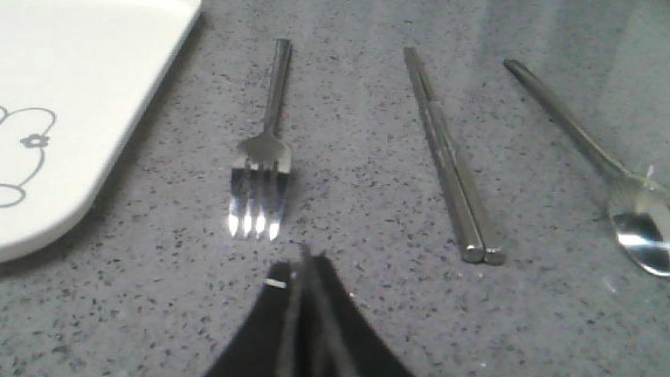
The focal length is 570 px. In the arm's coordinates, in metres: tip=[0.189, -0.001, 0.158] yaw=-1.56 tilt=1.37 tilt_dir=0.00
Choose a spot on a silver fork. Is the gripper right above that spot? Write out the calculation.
Silver fork: at (261, 171)
Where the gripper would land: below the image
Offset right in the image: about -0.015 m
Offset up in the image: about 0.104 m
Image right, in the arm's axes = (cos(yaw), sin(yaw)) = (cos(-1.56), sin(-1.56)) = (0.011, -1.000)
Image up, in the arm's axes = (-sin(yaw), cos(yaw)) = (1.000, 0.011)
Move = offset right * image right + offset up * image up = -0.015 * (0.011, -1.000) + 0.104 * (1.000, 0.011) = (0.104, 0.016) m
Goal = tip + move = (0.189, -0.001) + (0.104, 0.016) = (0.293, 0.015) m
Length of the move = sqrt(0.104^2 + 0.016^2) = 0.105 m
Lined up (within 0.02 m)? 0.105 >= 0.02, so no
